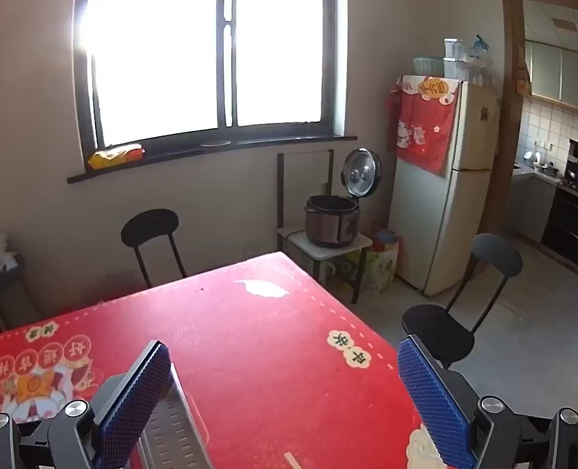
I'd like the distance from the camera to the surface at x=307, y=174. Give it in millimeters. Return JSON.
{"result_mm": 1740}
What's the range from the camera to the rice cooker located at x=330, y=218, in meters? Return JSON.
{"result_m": 1.48}
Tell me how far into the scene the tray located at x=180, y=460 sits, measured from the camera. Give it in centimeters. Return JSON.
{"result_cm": 34}
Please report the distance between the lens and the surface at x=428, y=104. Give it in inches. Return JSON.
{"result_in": 60}
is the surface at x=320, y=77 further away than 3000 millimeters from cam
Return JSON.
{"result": false}
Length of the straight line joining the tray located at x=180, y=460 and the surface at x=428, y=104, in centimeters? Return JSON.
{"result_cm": 188}
